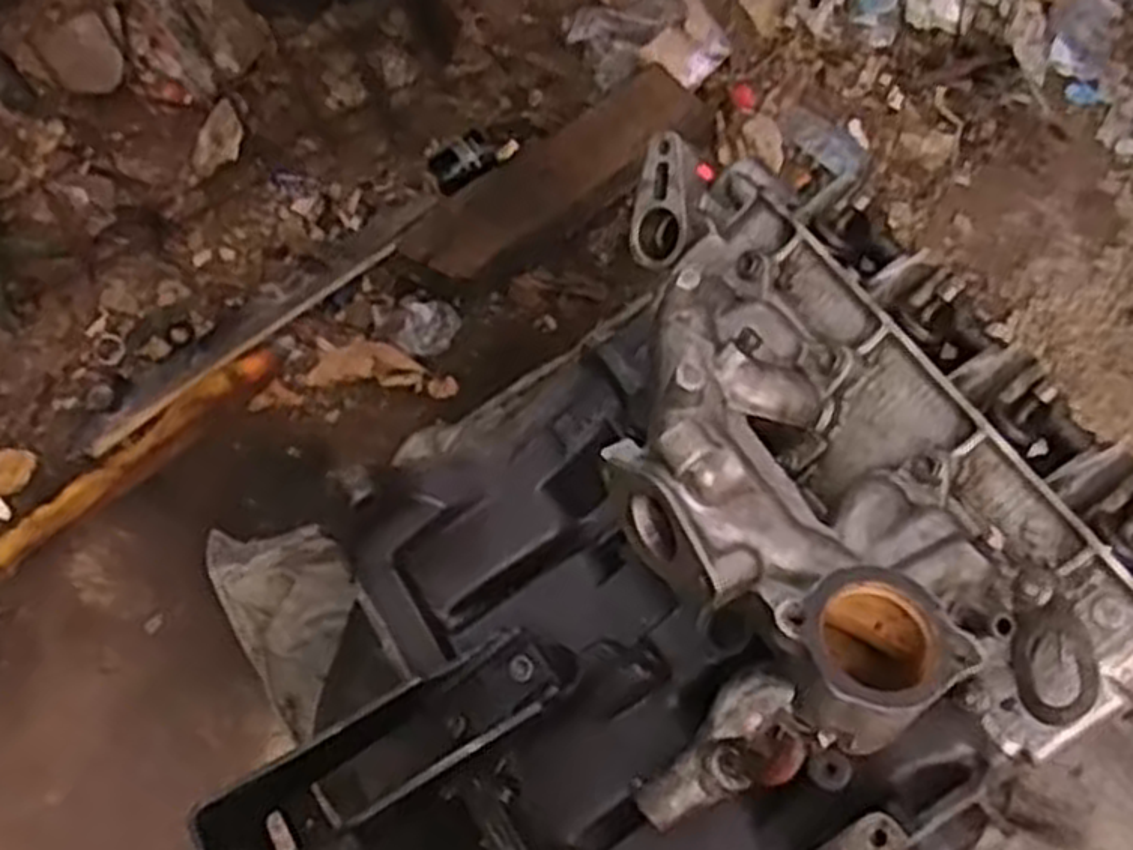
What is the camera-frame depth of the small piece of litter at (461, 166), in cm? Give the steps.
Edges: (434, 179), (492, 142)
Actual size parallel to the image plane ≈ 9.4 cm
Size in the image = sqrt((492 - 434)^2 + (179 - 142)^2) = 69 px
Focal length ≈ 1110 px
Depth = focal length * actual size / size in the image = 1110 * 9.4 / 69 = 151.2 cm
